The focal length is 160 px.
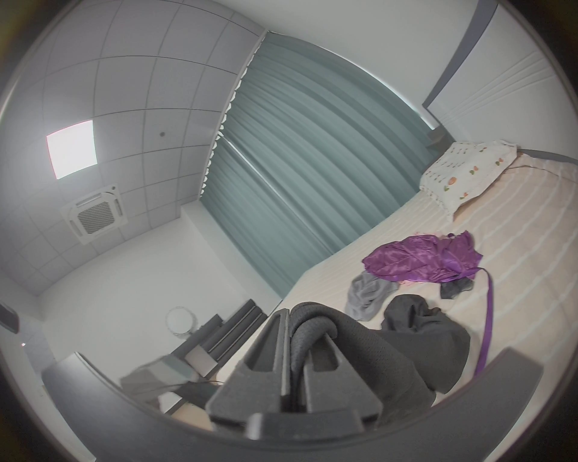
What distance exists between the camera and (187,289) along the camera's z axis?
245.9cm

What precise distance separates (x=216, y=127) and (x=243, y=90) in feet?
2.404

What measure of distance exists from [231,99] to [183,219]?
2.569 meters

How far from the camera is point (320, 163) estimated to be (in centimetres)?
158.6

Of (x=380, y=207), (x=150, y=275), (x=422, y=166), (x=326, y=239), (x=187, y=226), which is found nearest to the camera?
(x=422, y=166)

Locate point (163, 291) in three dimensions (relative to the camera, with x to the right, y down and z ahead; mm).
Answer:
(-2221, 1063, 2208)

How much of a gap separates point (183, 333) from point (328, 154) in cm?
337.1

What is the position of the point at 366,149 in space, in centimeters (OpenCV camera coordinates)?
(74.3, -78.9, 129.3)

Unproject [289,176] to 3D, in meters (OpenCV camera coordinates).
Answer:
(0.011, -0.669, 1.848)

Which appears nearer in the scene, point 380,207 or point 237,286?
point 380,207

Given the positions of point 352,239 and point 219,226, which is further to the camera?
point 219,226

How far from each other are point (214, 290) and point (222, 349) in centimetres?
109.0

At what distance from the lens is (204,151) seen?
2.295 m

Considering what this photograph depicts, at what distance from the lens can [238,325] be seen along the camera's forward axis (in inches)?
91.72

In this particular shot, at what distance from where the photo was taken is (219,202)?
283.0 centimetres

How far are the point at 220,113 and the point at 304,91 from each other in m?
1.359

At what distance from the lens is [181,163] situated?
2.104m

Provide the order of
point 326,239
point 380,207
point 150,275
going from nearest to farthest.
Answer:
point 380,207, point 326,239, point 150,275

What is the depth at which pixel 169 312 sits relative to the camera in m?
2.078

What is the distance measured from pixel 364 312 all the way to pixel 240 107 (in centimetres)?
256.8

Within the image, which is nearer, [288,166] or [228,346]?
[288,166]

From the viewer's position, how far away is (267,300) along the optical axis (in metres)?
2.829

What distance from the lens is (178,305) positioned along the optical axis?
2237 millimetres
